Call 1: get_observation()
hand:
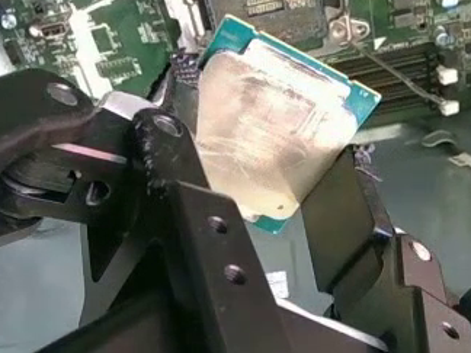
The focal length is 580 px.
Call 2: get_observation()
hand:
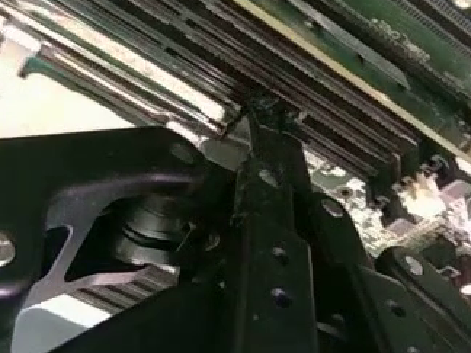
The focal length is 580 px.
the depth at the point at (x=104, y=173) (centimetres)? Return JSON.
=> {"estimate_cm": 9.4}
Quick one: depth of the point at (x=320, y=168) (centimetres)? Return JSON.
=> {"estimate_cm": 17.4}
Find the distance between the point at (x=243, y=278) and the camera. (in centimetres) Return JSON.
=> {"estimate_cm": 8.2}
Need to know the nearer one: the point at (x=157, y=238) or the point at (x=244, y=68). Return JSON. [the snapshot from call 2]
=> {"estimate": "point at (x=157, y=238)"}
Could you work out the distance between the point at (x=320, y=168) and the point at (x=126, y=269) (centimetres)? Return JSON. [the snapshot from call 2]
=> {"estimate_cm": 8.5}
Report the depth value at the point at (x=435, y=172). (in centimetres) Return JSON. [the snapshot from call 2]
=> {"estimate_cm": 15.0}
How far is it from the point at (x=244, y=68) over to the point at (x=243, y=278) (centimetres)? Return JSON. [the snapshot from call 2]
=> {"estimate_cm": 8.0}
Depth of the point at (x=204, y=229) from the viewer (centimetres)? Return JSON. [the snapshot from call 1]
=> {"estimate_cm": 8.5}
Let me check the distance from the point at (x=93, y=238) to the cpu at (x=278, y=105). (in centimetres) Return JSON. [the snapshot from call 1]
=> {"estimate_cm": 5.8}
